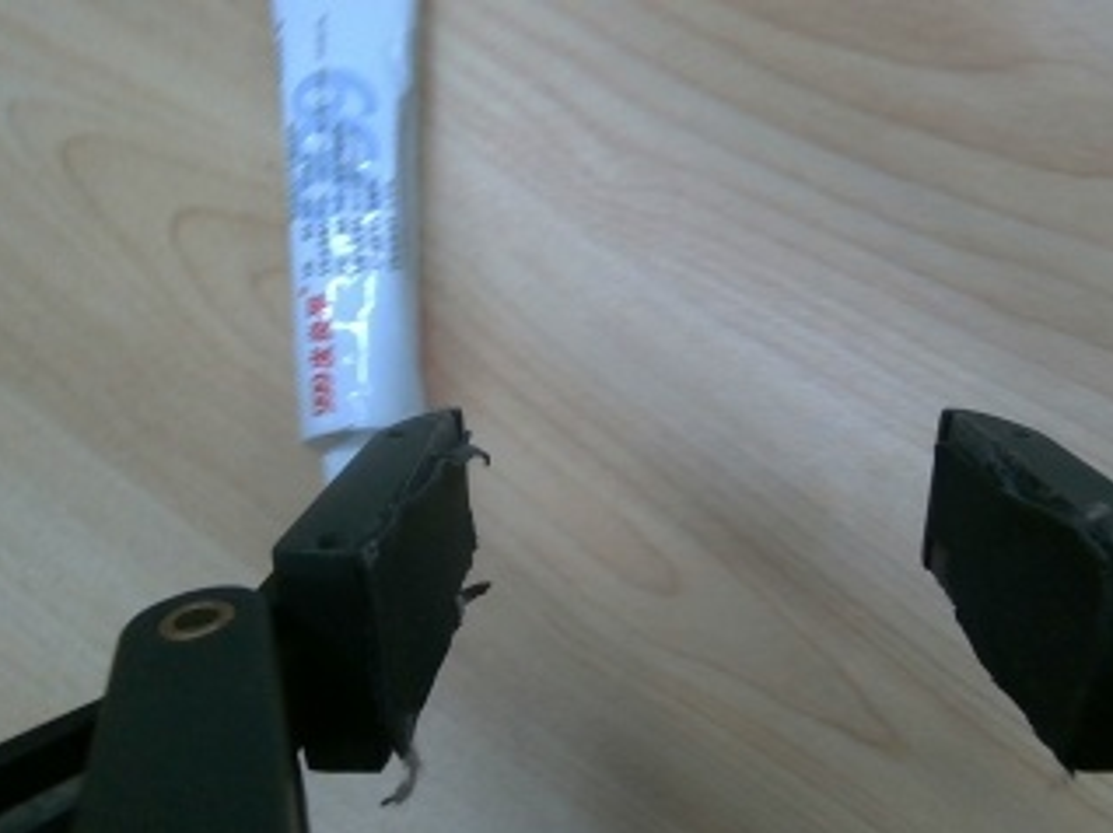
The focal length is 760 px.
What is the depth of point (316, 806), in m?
0.137
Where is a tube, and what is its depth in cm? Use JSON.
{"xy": [348, 40], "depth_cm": 14.3}
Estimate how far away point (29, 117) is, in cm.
15.7
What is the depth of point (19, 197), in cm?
15.5
